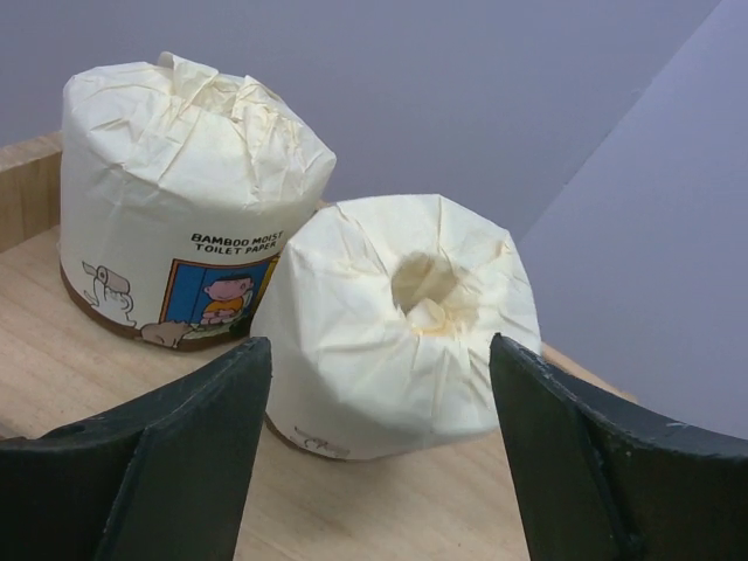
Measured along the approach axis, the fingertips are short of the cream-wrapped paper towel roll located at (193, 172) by 6.7 cm.
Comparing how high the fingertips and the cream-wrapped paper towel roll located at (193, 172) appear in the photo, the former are lower.
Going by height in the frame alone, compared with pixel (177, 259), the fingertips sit lower.
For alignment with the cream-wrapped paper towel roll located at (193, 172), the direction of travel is left.
